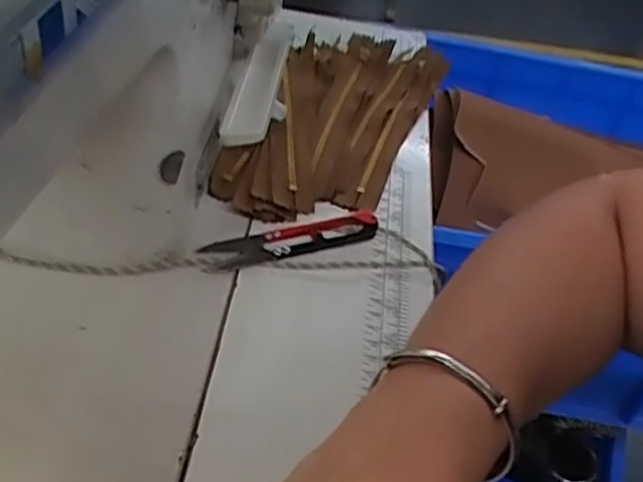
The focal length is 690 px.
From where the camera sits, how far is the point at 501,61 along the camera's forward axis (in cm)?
74.2

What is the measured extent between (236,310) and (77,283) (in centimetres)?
8.3

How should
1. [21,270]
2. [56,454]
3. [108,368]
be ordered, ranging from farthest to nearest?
[21,270] > [108,368] > [56,454]

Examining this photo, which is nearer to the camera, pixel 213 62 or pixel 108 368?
pixel 108 368

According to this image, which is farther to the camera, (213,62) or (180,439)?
(213,62)

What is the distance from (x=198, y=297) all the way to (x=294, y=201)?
0.293 feet

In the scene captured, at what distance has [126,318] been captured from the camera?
34.9 centimetres

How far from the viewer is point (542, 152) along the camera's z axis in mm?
685

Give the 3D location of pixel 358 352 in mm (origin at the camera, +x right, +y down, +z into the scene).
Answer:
(19, 57, 354)

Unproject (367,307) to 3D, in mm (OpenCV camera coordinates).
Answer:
(25, 36, 374)

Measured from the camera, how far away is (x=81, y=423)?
11.92 inches

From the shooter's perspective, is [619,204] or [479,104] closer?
[619,204]

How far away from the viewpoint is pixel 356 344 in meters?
0.358

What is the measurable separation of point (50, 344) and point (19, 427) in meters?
0.045

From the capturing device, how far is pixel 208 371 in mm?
334

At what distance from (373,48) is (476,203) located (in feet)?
0.598

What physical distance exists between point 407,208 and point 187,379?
6.97 inches

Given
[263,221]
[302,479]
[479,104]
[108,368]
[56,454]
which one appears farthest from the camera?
[479,104]

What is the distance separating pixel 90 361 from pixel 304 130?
215mm

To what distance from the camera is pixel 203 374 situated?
33.2cm

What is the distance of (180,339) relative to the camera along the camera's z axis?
0.346 meters

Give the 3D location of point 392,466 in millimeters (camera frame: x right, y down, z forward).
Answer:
(24, 76, 235)

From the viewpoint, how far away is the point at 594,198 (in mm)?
334
